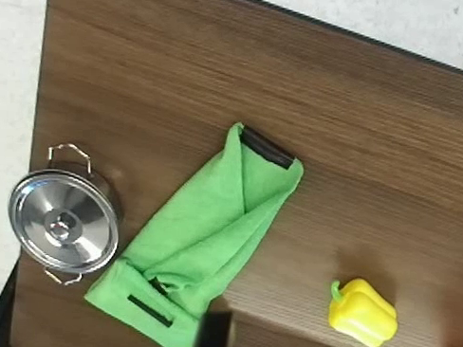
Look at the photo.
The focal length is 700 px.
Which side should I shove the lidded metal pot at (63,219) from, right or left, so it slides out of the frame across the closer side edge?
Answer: right
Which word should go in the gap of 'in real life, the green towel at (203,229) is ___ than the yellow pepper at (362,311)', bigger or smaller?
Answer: bigger
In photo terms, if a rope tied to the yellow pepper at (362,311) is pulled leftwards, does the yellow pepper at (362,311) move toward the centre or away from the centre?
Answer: toward the centre
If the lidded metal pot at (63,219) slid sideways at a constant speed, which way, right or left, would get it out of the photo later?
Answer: right
